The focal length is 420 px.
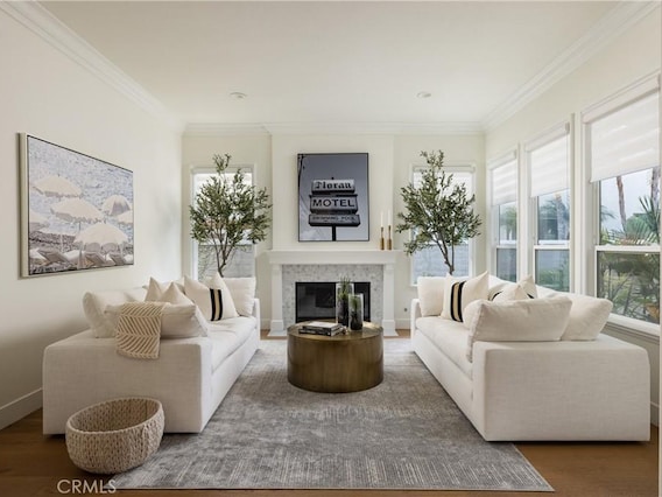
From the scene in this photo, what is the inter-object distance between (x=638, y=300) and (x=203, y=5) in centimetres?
369

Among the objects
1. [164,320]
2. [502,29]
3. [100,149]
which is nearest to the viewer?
[164,320]

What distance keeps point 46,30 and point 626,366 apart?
4.48 m

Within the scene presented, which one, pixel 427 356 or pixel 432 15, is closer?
pixel 432 15

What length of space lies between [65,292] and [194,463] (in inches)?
76.6

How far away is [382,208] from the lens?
19.1 feet

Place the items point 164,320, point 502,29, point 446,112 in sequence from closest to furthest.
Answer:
point 164,320 < point 502,29 < point 446,112

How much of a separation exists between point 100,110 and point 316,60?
205 cm

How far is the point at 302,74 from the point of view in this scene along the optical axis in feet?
13.2

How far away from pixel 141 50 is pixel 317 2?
1.65 meters

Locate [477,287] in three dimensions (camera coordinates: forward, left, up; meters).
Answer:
(3.87, -1.34, -0.36)

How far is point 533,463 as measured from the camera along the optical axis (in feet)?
7.33

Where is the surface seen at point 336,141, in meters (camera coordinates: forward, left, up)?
(5.81, -0.07, 1.48)

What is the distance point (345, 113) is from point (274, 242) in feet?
6.39

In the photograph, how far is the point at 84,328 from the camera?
3.59 meters

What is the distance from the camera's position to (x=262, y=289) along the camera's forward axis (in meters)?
5.94

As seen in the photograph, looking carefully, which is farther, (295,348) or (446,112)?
(446,112)

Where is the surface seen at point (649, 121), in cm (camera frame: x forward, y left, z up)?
(285, -215, 85)

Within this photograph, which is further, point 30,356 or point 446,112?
point 446,112

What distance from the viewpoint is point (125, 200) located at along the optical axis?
4.25 m

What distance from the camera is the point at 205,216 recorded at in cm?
542

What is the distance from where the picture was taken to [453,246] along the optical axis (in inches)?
221

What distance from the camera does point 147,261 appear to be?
15.8 ft
